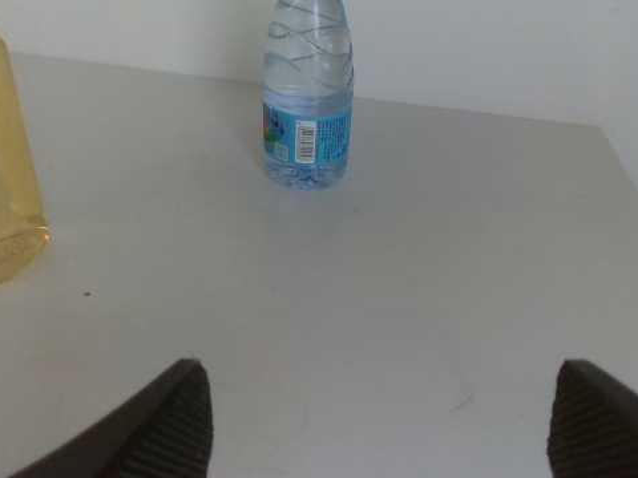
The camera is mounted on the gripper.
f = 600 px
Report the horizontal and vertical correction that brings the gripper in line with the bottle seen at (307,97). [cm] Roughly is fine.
The sideways and vertical offset from the gripper's axis to the bottle seen at (307,97) is 4 centimeters to the left and 2 centimeters up.
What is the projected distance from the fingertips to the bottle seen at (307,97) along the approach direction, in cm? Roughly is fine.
Measured along the approach axis, the fingertips are short of the bottle seen at (307,97) by 31 centimeters.
